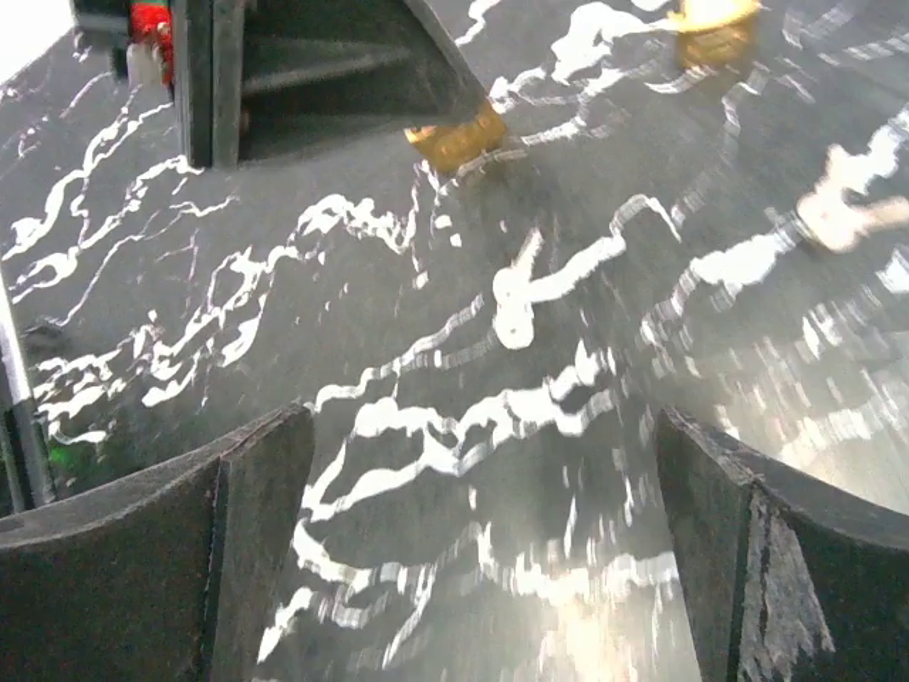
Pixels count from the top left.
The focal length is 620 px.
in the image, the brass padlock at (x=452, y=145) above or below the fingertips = Above.
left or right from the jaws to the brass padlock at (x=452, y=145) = Left.
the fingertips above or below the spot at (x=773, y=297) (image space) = Below.
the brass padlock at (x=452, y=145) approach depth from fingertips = 7 inches.
